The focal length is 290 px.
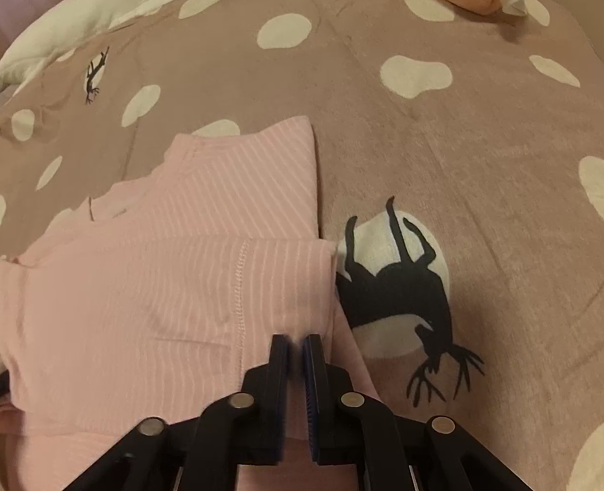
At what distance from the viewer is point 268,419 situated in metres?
0.07

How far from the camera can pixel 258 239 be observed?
5.70 inches

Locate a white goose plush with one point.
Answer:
(106, 4)

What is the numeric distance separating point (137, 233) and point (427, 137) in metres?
0.21

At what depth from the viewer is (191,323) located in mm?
139

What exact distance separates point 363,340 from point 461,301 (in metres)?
0.05

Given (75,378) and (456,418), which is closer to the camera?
(456,418)

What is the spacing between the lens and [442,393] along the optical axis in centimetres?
10.7

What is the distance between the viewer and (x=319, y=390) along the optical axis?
0.08 metres

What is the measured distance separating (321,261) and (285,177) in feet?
0.20

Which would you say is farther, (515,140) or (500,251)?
(515,140)

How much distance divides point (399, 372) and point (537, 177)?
0.505 ft

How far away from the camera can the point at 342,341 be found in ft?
0.41

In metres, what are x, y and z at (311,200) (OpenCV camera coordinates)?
(0.005, -0.024, 0.157)

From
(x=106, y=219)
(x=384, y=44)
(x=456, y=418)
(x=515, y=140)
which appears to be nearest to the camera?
(x=456, y=418)

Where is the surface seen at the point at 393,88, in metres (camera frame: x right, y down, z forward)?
(0.075, -0.129, 0.209)

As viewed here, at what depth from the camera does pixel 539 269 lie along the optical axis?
0.12 m

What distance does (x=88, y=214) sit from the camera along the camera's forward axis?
227mm
